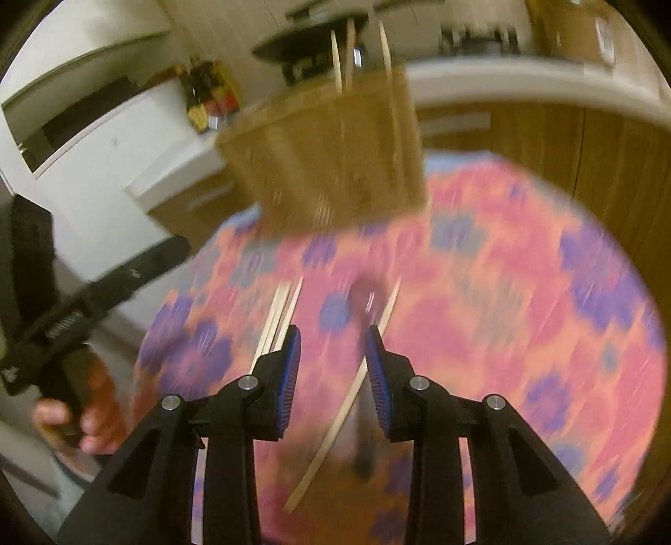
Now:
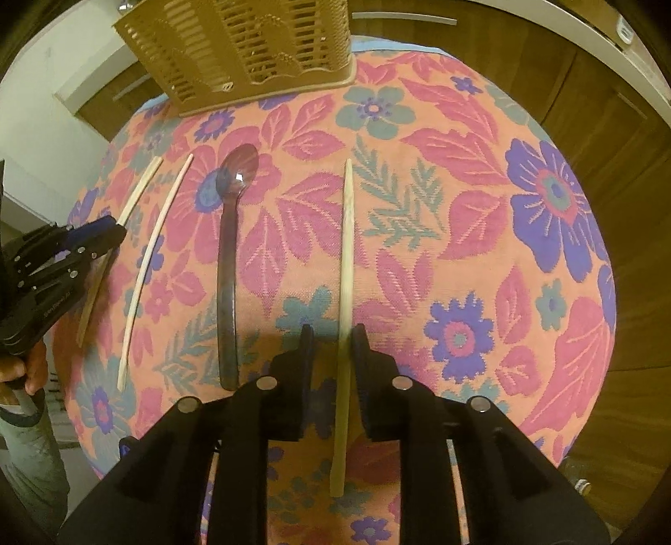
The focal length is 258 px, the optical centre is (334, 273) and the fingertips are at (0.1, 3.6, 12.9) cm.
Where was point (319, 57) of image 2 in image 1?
[404, 190]
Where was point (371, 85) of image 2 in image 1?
[448, 209]
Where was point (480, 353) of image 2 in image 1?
[563, 410]
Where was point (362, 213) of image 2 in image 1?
[468, 325]
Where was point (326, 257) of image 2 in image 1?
[448, 363]
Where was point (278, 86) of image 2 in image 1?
[372, 215]
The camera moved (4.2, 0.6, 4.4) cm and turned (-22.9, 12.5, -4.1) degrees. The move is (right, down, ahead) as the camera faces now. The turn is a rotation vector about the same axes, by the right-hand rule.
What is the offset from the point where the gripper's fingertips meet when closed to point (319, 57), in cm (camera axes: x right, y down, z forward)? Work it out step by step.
Match in image 1: (404, 190)
Lens distortion: too large to triangulate
Depth ~ 15.0 cm
Right of the camera ~ -1.2 cm
Down from the camera ~ -17.0 cm
Offset = (right, down, depth) - fingertips = (-1.2, -17.0, 15.0) - (0.1, 3.6, 12.9) = (-1.3, -20.6, 2.1) cm
Is that point where the fingertips would close? no
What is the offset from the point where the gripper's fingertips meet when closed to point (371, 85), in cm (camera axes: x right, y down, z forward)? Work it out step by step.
Match in image 1: (448, 209)
Lens distortion: too large to triangulate
Depth ~ 17.5 cm
Right of the camera ~ 3.1 cm
Down from the camera ~ -16.0 cm
Offset = (right, down, depth) - fingertips = (3.1, -16.0, 17.5) - (0.1, 3.6, 12.9) = (3.0, -19.6, 4.6) cm
Is that point where the fingertips would close? no
